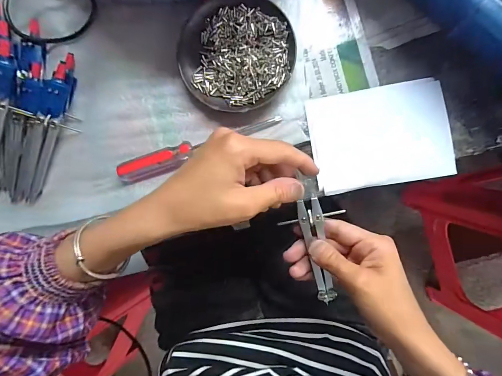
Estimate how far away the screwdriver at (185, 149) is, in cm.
31.7
